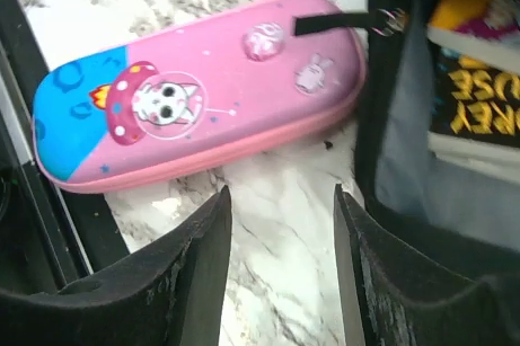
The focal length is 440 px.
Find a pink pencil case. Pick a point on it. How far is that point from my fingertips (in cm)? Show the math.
Where the fingertips would meet: pixel (281, 204), depth ≈ 14.9 cm
Pink pencil case: pixel (201, 103), depth ≈ 27.8 cm
Ahead = object depth - fingertip depth = 27.8 - 14.9 = 12.9 cm
Right of the fingertips ≈ -5.6 cm
Down from the fingertips ≈ -4.6 cm
Distance = √(ahead² + right² + down²) = √(12.9² + (-5.6)² + (-4.6)²) = 14.8 cm
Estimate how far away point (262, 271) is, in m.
0.281
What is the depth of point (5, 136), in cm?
32.6
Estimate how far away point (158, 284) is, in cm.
7.8
